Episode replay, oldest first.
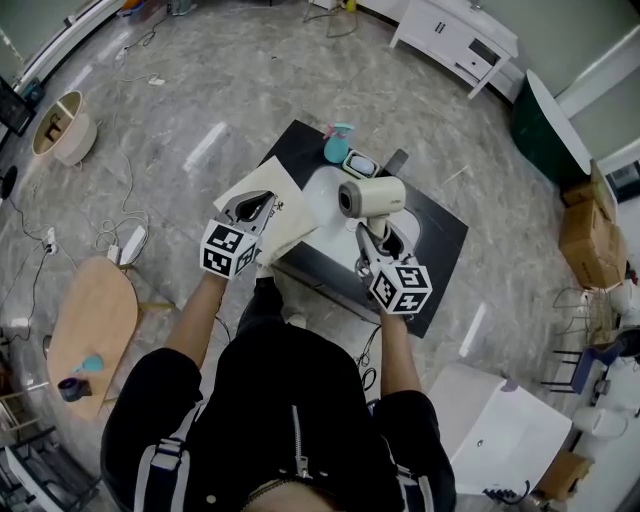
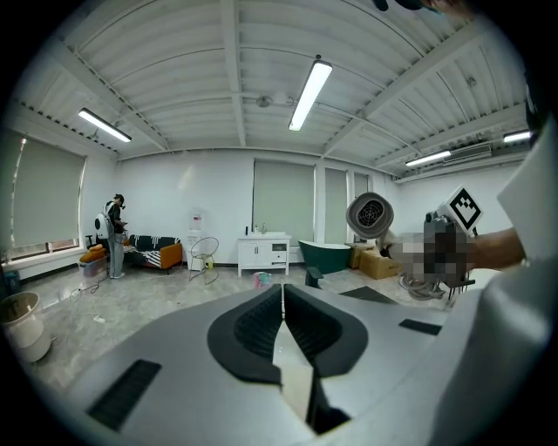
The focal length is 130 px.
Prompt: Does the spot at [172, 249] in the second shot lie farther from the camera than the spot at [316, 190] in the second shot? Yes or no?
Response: no

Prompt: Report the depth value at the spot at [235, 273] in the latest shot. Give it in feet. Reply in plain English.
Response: Depth: 8 feet.

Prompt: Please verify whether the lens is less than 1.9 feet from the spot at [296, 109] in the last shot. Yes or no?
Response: no

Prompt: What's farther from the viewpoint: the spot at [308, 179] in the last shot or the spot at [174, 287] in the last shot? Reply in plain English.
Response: My answer is the spot at [308, 179] in the last shot.

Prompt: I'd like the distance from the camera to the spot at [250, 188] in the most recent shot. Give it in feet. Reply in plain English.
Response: 9 feet from the camera.

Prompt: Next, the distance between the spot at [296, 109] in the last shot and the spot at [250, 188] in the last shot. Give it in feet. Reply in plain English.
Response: About 6 feet apart.

